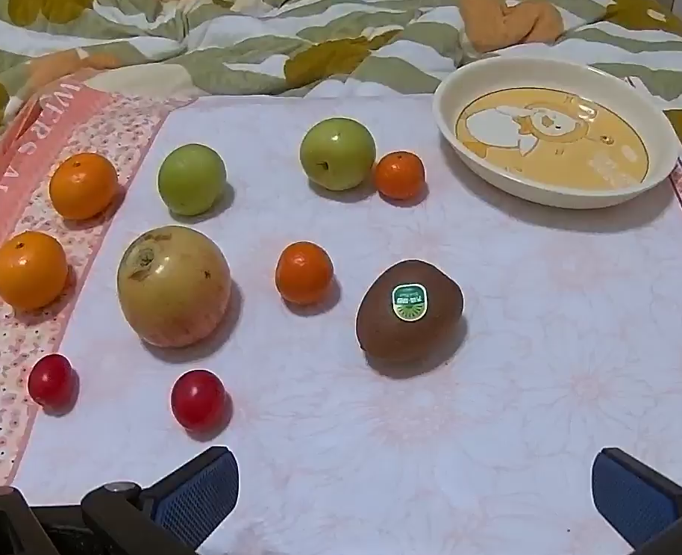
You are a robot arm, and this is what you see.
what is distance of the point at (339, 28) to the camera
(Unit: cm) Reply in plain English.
That's 98.1 cm.
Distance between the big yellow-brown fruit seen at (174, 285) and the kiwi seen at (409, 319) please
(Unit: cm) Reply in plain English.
roughly 13.2 cm
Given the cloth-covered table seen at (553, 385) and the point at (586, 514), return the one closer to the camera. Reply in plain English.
The point at (586, 514), by the look of it.
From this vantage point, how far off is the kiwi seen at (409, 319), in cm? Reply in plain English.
About 29.2 cm from the camera.
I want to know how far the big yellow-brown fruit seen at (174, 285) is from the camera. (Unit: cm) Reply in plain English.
Its depth is about 30.6 cm.
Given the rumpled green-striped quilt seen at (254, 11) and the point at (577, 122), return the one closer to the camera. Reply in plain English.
Looks like the point at (577, 122).
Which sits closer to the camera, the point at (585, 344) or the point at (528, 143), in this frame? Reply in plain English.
It's the point at (585, 344).
